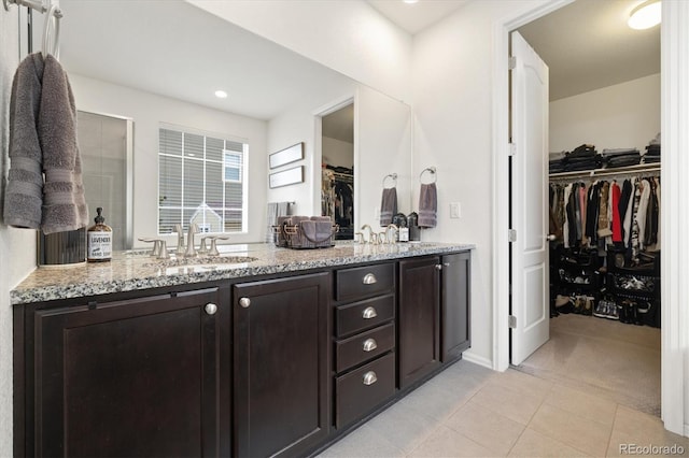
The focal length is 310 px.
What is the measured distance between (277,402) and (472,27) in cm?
282

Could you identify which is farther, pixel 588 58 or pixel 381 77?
pixel 588 58

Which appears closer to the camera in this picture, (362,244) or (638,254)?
(362,244)

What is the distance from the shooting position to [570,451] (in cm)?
143

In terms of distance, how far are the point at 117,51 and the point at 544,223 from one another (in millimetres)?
3088

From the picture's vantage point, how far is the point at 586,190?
12.5 ft

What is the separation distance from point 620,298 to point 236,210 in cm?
412

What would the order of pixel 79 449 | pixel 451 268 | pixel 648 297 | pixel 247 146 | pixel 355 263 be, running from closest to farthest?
pixel 79 449
pixel 355 263
pixel 247 146
pixel 451 268
pixel 648 297

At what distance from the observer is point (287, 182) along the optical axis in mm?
1964

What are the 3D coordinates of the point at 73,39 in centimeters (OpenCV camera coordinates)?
(-112, -79, 129)

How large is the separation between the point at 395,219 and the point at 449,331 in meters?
0.98

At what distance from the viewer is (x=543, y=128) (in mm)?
2650

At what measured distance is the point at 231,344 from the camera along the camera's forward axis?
110 centimetres

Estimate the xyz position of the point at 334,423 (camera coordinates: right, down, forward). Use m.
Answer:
(-0.05, 0.88, 1.41)

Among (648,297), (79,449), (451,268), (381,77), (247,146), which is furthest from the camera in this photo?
(648,297)

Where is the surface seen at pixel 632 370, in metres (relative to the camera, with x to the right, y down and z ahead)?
(2.03, 1.00, 2.20)

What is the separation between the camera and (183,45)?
1572mm

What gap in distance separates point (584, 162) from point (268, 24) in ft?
12.9

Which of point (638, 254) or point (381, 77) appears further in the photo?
point (638, 254)

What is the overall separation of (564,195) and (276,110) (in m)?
3.81

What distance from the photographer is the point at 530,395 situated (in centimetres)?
190

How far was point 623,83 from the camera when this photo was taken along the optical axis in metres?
3.84

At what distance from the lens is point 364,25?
2.40m
